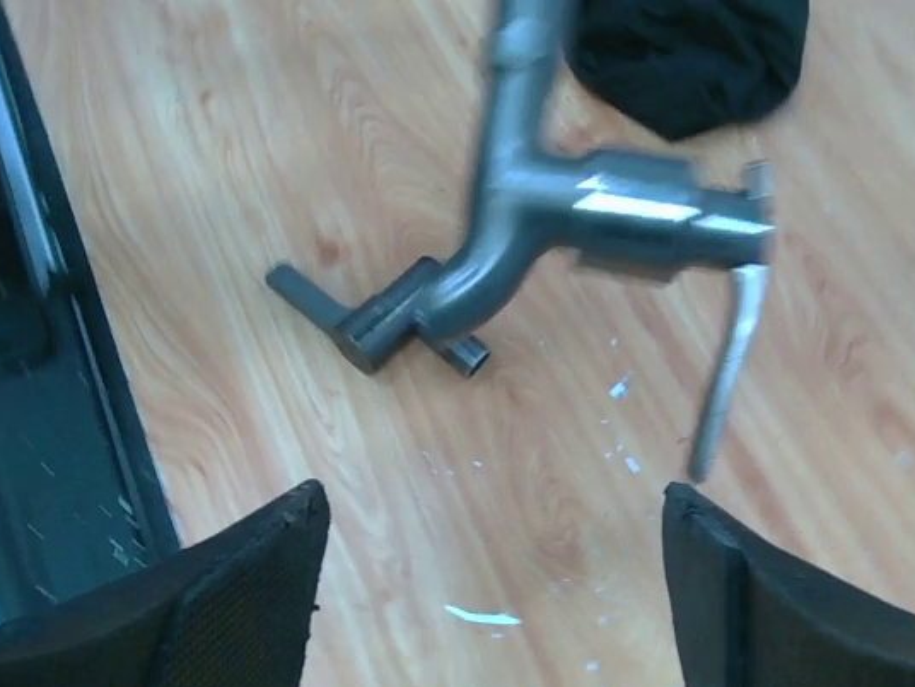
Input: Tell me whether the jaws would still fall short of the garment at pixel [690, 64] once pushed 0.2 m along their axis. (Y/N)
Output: Y
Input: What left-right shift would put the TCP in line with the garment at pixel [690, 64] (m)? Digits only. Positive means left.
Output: -0.104
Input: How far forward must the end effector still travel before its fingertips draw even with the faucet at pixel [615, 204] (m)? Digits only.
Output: 0.049
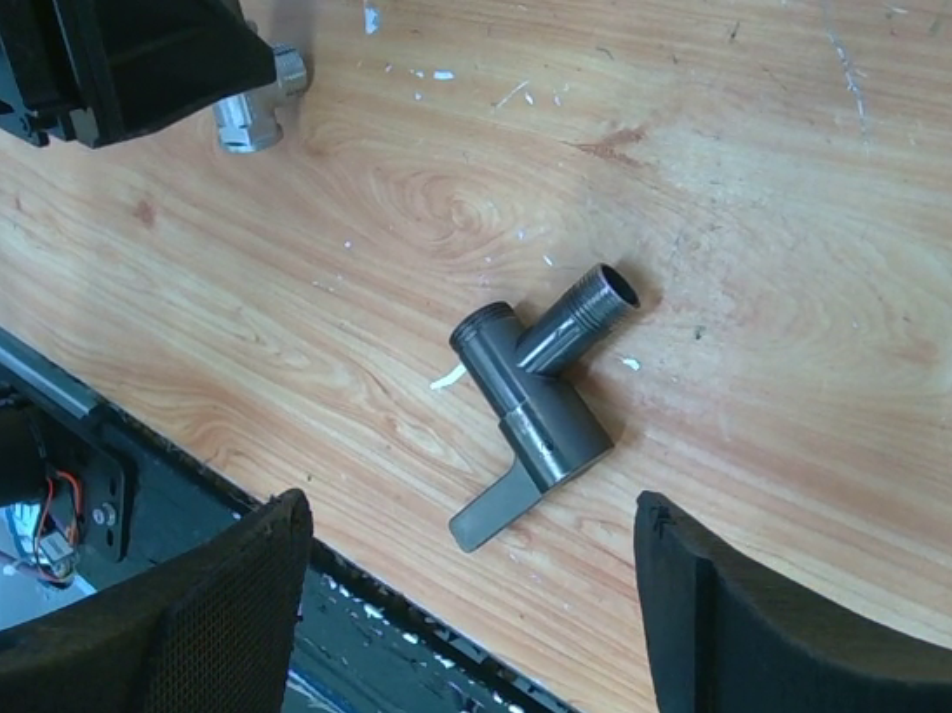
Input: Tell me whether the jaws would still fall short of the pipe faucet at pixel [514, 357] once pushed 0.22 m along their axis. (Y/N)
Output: N
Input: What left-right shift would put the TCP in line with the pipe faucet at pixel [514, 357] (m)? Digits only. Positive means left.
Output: -0.009
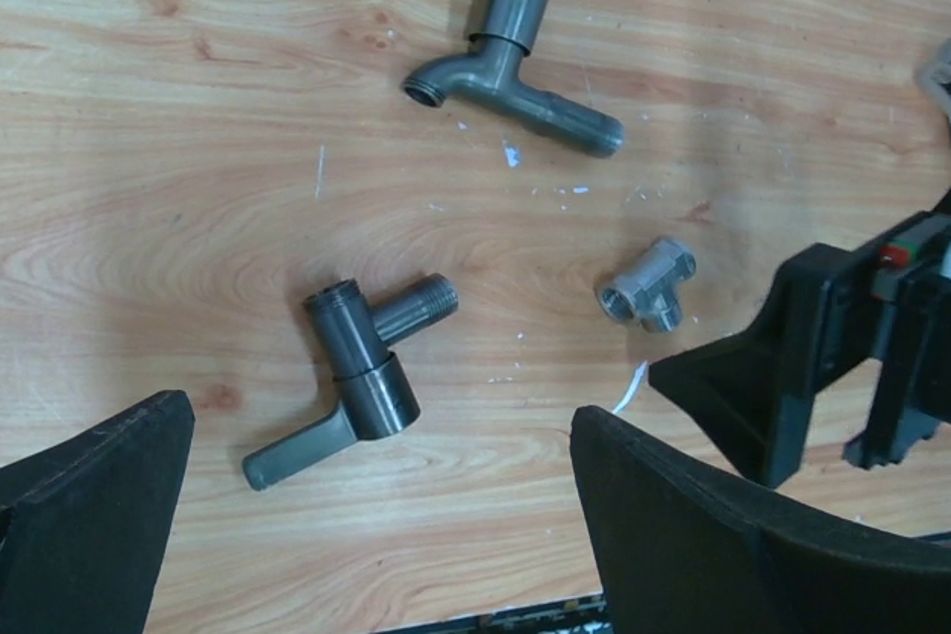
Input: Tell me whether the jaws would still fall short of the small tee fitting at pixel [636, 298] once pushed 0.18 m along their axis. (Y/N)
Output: N
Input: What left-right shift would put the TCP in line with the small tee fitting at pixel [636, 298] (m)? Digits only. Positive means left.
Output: -0.121
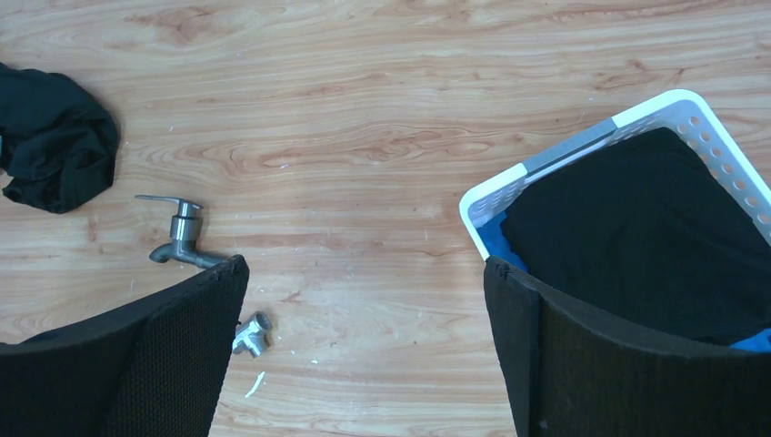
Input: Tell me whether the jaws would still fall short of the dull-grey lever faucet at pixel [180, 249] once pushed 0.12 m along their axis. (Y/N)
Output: Y
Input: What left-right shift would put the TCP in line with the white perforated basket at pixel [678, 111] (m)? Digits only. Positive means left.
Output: -0.244
